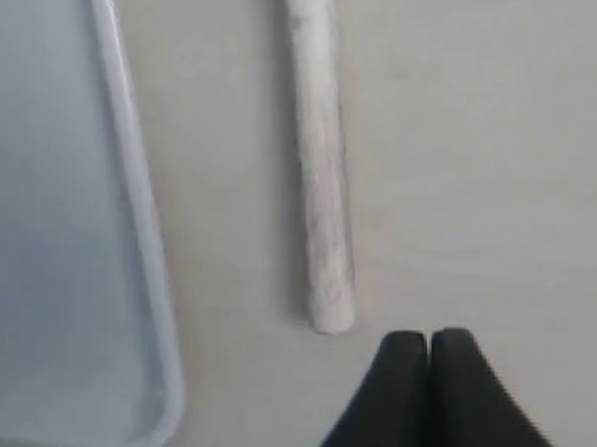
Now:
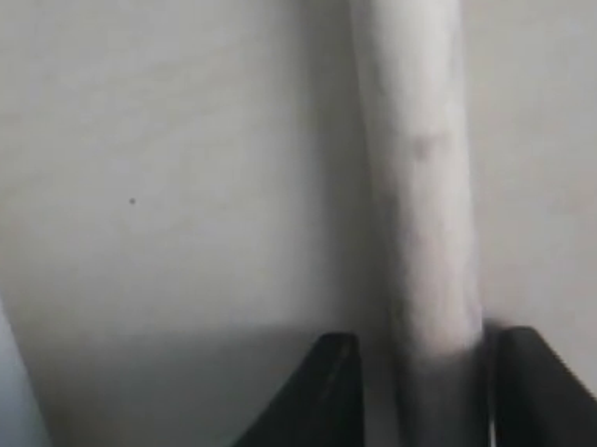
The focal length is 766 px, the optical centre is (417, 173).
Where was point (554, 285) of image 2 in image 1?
[391, 122]
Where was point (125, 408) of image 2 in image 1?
[182, 171]
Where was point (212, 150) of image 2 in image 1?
[232, 32]
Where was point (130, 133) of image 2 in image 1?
[197, 20]
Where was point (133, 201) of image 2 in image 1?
[195, 56]
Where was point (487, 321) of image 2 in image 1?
[357, 140]
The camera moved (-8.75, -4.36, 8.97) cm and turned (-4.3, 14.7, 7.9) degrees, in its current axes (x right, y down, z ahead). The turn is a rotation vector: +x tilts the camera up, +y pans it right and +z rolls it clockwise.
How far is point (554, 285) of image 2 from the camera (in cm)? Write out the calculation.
Match in image 1: (391, 122)
Lens distortion: small
Without the rotation = (391, 122) rotated by (4.3, -14.7, -7.9) degrees = (176, 79)
Shift in x = 176 - 554 = -378 px
Pixels from centre = 176 - 417 = -241 px
Depth = (focal length * move right - pixels from centre * move ahead) / shift = (766 * (-8.75) - (-241) * 8.97) / (-378) = (-6702.5 - (-2161.77)) / (-378) = -4540.73 / (-378) = 12.0 cm
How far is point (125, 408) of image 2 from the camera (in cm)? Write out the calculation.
Match in image 1: (182, 171)
Lens distortion: small
Without the rotation = (182, 171) rotated by (4.3, -14.7, -7.9) degrees = (-59, 161)
Shift in y = 161 - 408 = -247 px
Pixels from centre = 161 - 173 = -12 px
Depth = (focal length * move down - pixels from centre * move ahead) / shift = (766 * (-4.36) - (-12) * 8.97) / (-247) = (-3339.76 - (-107.64)) / (-247) = -3232.12 / (-247) = 13.1 cm
